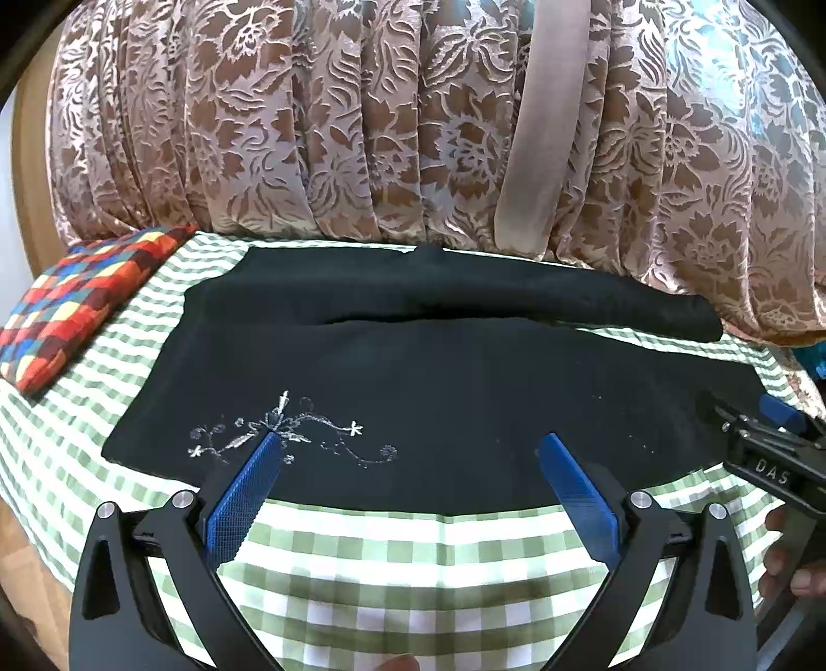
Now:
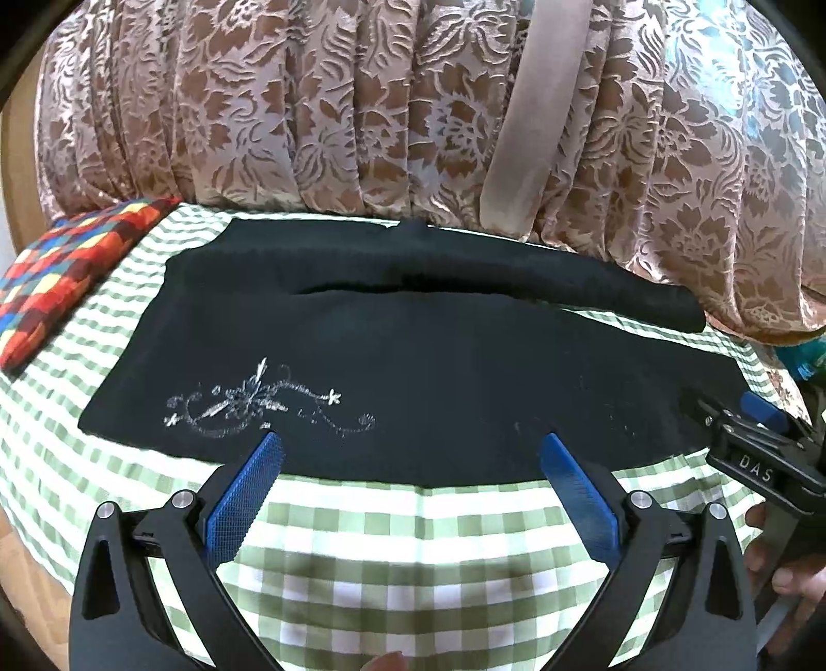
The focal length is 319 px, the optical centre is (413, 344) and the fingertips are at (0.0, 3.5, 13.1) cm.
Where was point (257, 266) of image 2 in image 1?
[275, 297]
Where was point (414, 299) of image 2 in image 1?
[432, 326]
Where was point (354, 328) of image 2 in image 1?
[373, 357]
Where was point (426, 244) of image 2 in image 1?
[442, 268]
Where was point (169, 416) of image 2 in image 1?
[193, 447]
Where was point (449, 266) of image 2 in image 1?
[466, 291]
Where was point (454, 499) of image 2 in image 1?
[474, 526]
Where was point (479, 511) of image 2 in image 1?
[500, 536]
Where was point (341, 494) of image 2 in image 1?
[364, 523]
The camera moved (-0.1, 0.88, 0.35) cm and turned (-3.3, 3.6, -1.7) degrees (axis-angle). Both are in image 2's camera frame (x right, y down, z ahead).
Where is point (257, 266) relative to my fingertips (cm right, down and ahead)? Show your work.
Match in image 1: (275, 297)
Lens distortion: too large to triangulate
Depth by eye ≈ 29.8 cm
Right of the camera ≈ -16.3 cm
Down from the camera ≈ -8.2 cm
From the fingertips = (right, down, depth) - fingertips = (-16.3, -8.2, 29.8) - (0.0, 3.5, 13.1) = (-16.3, -11.7, 16.7) cm
Between the fingers? no
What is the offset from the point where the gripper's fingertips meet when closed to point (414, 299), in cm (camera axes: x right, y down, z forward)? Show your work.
Match in image 1: (432, 326)
Lens distortion: small
With the camera's turn undone = (432, 326) rotated by (3.3, -3.6, 1.7) degrees = (413, 308)
Shift in y = 308 - 299 = 9 px, too small to triangulate
Depth by eye ≈ 31.1 cm
Right of the camera = (x - centre x) · depth / focal length = (414 - 413) · 31.1 / 319 = 0.1 cm
Down from the camera = (y - centre y) · depth / focal length = (299 - 344) · 31.1 / 319 = -4.4 cm
From the fingertips = (right, down, depth) - fingertips = (0.1, -4.4, 31.1) - (0.0, 3.5, 13.1) = (0.1, -7.9, 18.0) cm
Between the fingers? no
